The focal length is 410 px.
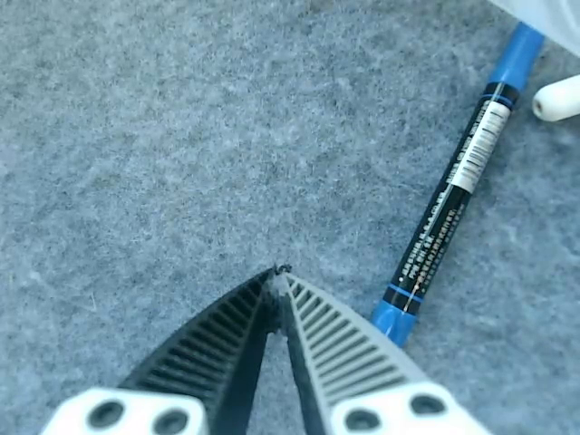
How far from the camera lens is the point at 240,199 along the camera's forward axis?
148mm

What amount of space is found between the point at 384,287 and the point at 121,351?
0.10 m

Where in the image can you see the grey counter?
[137, 109]

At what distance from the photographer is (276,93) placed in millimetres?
152

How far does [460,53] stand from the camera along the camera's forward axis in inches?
5.63

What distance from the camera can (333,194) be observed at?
14.3 centimetres

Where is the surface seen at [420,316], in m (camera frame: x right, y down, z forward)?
(0.040, 0.032, 0.133)

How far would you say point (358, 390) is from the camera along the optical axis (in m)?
0.08

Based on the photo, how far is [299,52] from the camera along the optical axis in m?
0.15

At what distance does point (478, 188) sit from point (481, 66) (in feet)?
0.14

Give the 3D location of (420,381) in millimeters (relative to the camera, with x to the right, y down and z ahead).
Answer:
(24, 31, 79)

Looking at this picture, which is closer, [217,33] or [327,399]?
[327,399]

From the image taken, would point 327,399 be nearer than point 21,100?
Yes

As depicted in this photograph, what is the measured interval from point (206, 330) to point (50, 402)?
3.55 inches

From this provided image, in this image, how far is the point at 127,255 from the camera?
0.15 meters

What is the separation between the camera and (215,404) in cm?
7.8

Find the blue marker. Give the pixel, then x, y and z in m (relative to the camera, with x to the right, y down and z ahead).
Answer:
(453, 195), at (0.051, -0.007, 0.132)

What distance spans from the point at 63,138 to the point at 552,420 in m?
0.20

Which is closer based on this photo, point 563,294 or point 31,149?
point 563,294
